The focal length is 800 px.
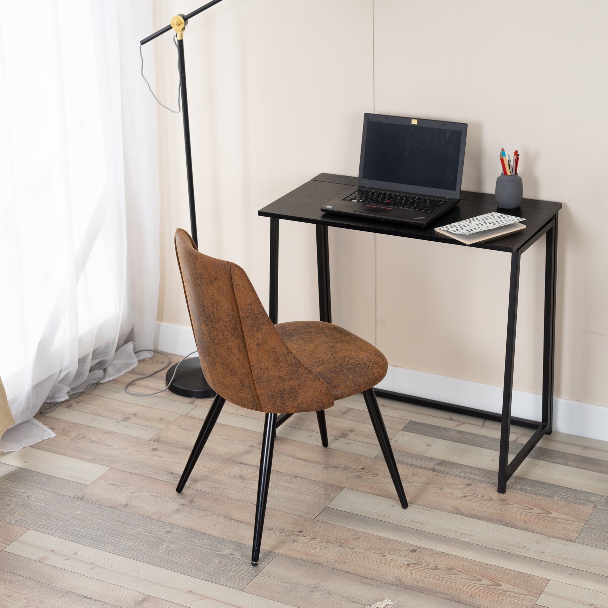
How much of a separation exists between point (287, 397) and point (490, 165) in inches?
39.6

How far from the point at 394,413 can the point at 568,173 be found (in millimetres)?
967

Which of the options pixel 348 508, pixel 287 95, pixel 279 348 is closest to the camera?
pixel 279 348

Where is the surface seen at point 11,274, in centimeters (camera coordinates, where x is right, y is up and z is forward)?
(-90, 9, 246)

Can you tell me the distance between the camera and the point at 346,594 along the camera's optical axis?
74.5 inches

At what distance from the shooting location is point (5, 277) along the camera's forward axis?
2.45 meters

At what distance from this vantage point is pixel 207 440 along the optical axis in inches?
94.0

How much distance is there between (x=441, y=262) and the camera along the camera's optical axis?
8.41 ft

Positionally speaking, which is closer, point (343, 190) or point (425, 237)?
point (425, 237)

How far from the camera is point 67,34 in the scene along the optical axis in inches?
101

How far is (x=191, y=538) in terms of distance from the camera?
6.90ft

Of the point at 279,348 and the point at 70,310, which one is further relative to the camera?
the point at 70,310

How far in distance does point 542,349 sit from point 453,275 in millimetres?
362

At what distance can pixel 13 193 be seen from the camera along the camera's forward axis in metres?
2.39

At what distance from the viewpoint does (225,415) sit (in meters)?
2.71

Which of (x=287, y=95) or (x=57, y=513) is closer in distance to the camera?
(x=57, y=513)

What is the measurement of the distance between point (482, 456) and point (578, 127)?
1.01m

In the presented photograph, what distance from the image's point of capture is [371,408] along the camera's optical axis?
2.12m

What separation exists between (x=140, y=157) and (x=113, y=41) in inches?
15.9

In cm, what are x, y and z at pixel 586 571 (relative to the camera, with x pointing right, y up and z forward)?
(69, -65, 194)

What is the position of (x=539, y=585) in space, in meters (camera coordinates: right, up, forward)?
(0.56, -0.67, 1.90)

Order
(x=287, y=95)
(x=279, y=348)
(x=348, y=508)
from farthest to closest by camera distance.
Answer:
(x=287, y=95) > (x=348, y=508) > (x=279, y=348)

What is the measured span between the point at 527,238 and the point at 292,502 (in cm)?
96
